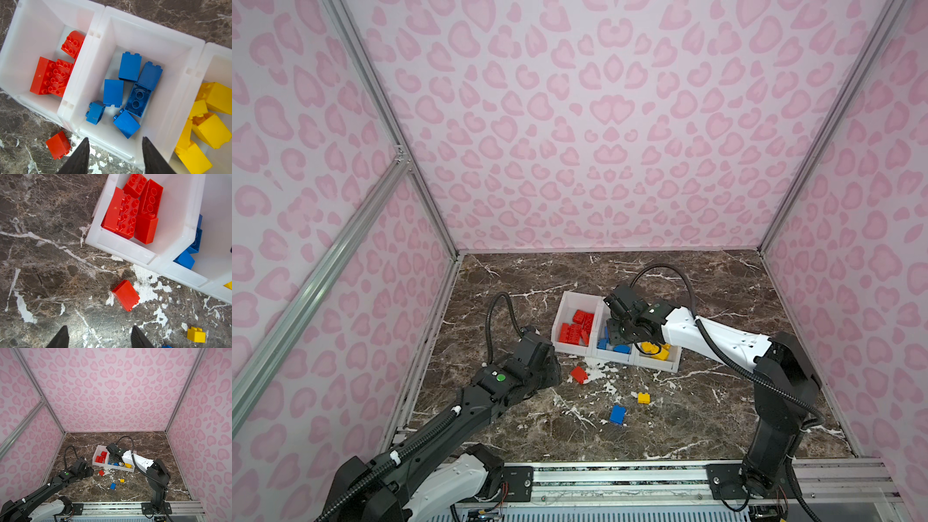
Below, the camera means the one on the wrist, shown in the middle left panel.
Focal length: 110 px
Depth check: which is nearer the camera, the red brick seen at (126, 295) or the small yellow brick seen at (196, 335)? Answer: the red brick
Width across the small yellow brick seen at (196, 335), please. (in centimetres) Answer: about 3.7 cm
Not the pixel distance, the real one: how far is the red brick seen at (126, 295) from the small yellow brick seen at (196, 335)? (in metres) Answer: about 0.179 m
